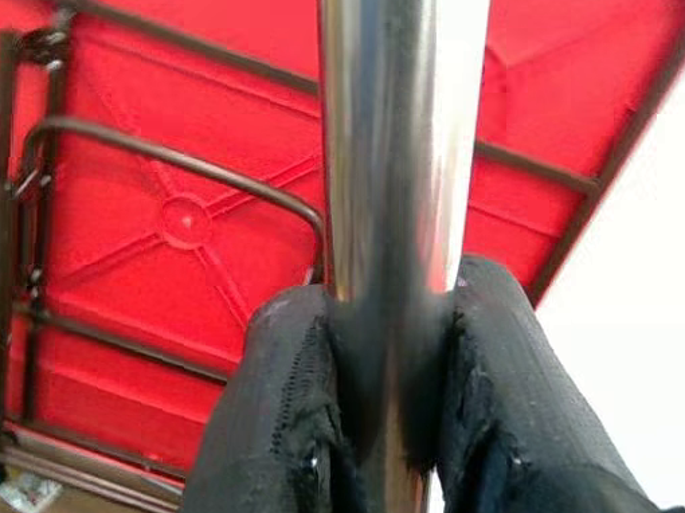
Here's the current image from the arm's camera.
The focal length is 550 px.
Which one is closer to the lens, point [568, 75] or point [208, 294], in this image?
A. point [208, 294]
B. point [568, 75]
B

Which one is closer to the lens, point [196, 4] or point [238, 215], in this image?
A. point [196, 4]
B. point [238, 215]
A

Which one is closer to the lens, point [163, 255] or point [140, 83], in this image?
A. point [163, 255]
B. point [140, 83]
B

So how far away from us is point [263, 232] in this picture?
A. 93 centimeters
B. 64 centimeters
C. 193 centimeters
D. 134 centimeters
B

